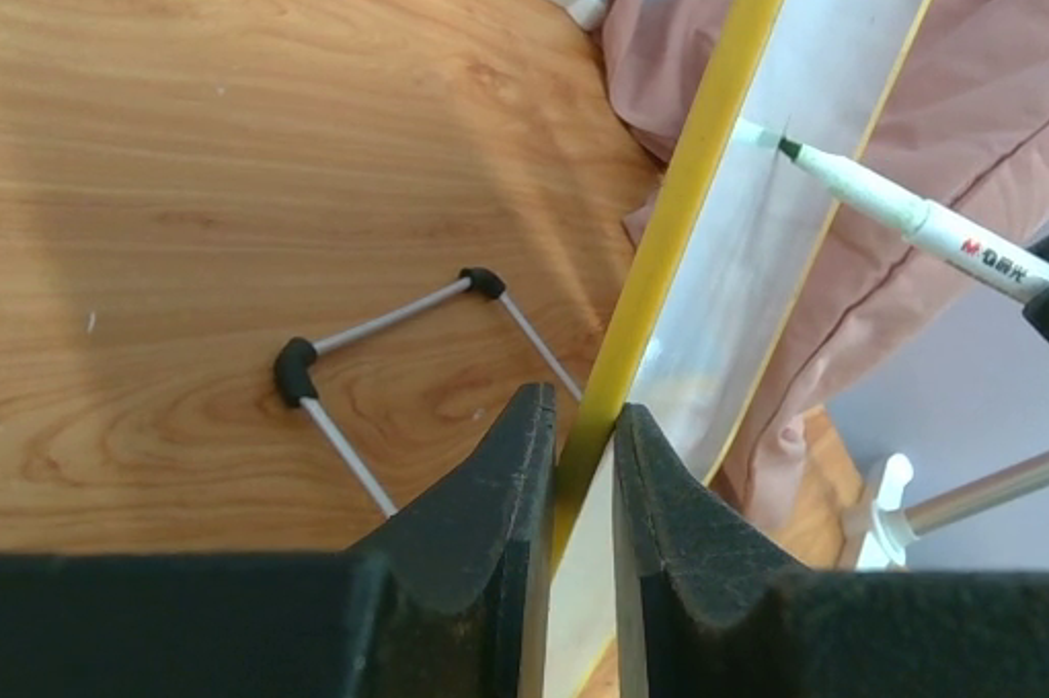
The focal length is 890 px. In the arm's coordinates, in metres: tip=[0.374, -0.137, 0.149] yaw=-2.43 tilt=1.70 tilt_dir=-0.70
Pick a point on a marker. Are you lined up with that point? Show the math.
Marker: at (939, 230)
Where the gripper would land if lowered straight down: (584, 413)
Gap right in the picture ≈ 0.041 m
Gap up in the picture ≈ 0.046 m
Picture right, in the arm's axes = (cos(yaw), sin(yaw)) = (cos(-2.43), sin(-2.43)) = (-0.757, -0.653)
Picture up, in the arm's axes = (-sin(yaw), cos(yaw)) = (0.653, -0.757)
Move = gap right × picture right + gap up × picture up = 0.041 × (-0.757, -0.653) + 0.046 × (0.653, -0.757) = (-0.001, -0.062) m
Target = tip + move = (0.374, -0.137) + (-0.001, -0.062) = (0.373, -0.199) m
Length of the move = √((-0.001)² + (-0.062)²) = 0.062 m
Lined up (within 0.02 m)? 0.062 ≥ 0.02, so no
